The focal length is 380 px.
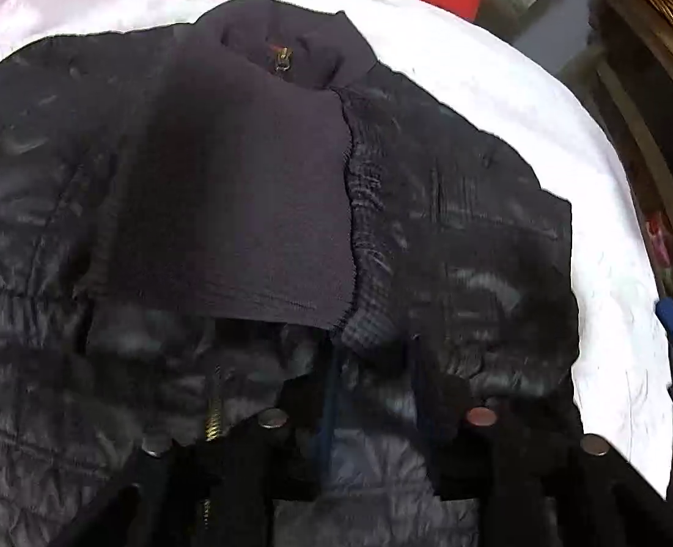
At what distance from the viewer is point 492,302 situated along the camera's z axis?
0.241m

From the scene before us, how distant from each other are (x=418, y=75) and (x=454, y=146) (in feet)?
0.409

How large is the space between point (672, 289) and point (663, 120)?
1.309 ft

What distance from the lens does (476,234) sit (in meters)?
0.256

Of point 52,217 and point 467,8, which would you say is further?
point 467,8

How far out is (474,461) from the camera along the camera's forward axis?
0.213 ft

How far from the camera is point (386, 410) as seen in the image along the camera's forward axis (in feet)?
0.660

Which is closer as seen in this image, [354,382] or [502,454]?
[502,454]

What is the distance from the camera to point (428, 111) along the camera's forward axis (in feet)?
1.027

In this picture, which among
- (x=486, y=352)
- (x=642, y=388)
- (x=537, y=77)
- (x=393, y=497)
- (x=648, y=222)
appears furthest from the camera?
(x=648, y=222)

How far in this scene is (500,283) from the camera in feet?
0.806

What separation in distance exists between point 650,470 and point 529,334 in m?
0.327

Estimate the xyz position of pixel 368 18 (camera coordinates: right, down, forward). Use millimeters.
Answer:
(33, -312, 383)

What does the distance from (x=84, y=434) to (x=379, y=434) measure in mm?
159

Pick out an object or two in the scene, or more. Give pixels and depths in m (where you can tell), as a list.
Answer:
- black quilted jacket [249,222]
- white blanket [585,173]: 0.416 m

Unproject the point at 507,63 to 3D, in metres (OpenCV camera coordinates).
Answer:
(0.263, -0.329, 0.476)

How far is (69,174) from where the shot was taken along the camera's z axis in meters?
0.167

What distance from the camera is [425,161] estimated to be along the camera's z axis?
276 mm
